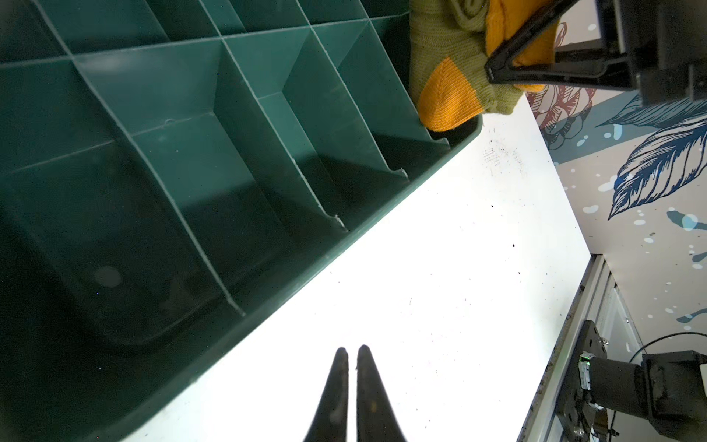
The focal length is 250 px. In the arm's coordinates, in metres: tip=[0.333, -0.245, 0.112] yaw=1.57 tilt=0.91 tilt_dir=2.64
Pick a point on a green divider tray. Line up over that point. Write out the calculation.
Green divider tray: at (341, 245)
Going straight down, the gripper lands at: (274, 331)
Error right in the image ~ 0.002 m
Error up in the image ~ 0.043 m
Image right, in the arm's axes = (cos(yaw), sin(yaw)) = (cos(1.57), sin(1.57)) = (0.001, 1.000)
Image up, in the arm's axes = (-sin(yaw), cos(yaw)) = (-1.000, 0.001)
Move = error right * image right + error up * image up = 0.002 * (0.001, 1.000) + 0.043 * (-1.000, 0.001) = (-0.043, 0.002) m
New position = tip + move = (0.333, -0.245) + (-0.043, 0.002) = (0.290, -0.243) m
Length of the move = sqrt((-0.043)**2 + 0.002**2) = 0.043 m
Already lined up (within 0.02 m)? 0.043 >= 0.02, so no
